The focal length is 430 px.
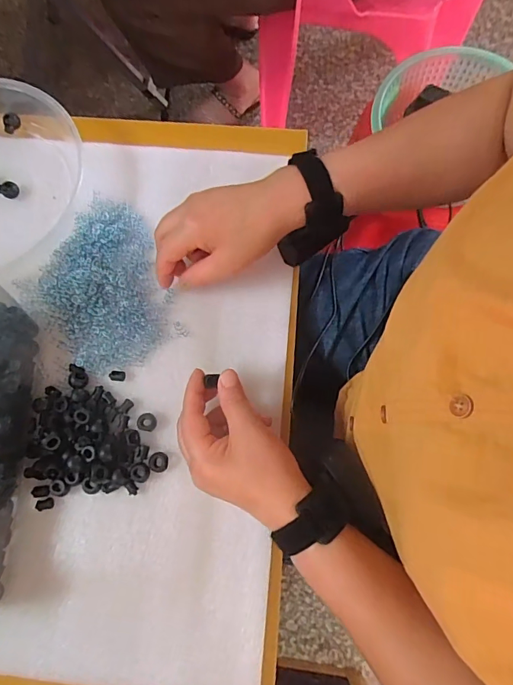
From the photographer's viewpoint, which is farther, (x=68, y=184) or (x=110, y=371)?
(x=68, y=184)

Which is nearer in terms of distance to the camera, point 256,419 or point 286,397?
point 256,419

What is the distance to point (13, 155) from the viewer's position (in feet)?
1.502

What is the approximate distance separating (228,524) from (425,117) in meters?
0.400

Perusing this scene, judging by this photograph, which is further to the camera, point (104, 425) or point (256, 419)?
point (104, 425)

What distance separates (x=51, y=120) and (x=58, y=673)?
537 millimetres

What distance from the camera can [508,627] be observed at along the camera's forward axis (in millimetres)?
188

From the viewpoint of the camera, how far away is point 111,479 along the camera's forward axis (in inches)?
15.02

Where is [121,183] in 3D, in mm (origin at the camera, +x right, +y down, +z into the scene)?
(-148, -175, 461)

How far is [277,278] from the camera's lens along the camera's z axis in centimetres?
43.2

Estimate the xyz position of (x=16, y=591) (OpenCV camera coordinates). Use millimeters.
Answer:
(-209, 216, 368)

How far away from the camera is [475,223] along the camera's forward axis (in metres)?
0.264

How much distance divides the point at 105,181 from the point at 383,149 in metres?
0.287

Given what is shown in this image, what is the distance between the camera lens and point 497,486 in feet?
0.656

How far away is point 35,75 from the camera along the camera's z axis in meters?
0.994

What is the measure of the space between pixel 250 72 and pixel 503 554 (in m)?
0.999

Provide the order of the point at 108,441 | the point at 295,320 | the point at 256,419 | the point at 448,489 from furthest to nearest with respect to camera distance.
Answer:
the point at 295,320 > the point at 108,441 > the point at 256,419 > the point at 448,489

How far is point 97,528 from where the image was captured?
382 millimetres

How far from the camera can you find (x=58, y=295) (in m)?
0.415

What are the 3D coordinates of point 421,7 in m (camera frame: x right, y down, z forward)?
(0.293, -0.597, 0.762)

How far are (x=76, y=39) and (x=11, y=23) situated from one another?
16.4cm

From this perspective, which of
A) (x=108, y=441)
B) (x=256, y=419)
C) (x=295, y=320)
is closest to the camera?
(x=256, y=419)

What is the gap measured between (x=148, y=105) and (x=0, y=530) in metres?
0.969
